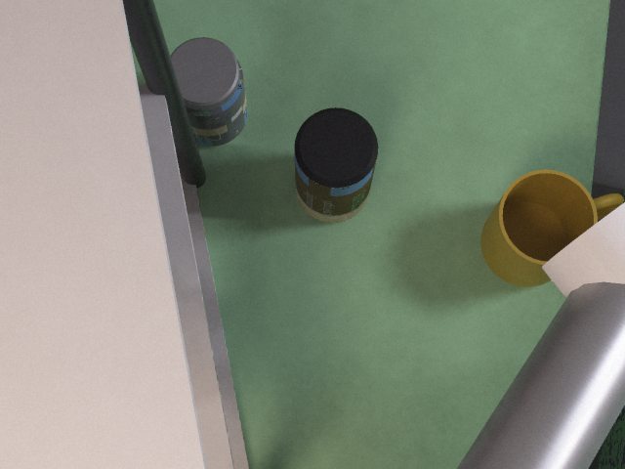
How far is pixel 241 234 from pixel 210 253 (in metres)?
0.032

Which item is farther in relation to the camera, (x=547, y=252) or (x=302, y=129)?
(x=547, y=252)

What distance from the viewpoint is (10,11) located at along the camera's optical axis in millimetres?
531

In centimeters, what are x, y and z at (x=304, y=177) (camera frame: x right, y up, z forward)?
(-0.7, 4.5, 87.7)

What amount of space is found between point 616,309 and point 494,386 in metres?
0.426

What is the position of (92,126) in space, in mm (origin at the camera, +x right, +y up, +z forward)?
(-103, 51, 518)

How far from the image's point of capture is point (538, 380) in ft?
1.688

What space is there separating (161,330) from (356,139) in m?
0.404

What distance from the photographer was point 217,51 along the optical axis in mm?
902

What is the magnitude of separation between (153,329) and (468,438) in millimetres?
502

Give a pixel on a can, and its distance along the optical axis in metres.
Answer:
(334, 164), 0.864 metres

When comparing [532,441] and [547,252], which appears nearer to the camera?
[532,441]

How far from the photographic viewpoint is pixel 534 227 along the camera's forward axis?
975 mm

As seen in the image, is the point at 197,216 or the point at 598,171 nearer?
the point at 197,216

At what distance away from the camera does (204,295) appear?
0.950m

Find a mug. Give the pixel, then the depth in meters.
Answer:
[539, 224], 0.976 meters

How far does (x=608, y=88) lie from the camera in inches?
71.94

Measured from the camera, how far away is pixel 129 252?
0.504 meters

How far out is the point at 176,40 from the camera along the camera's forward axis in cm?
101.7
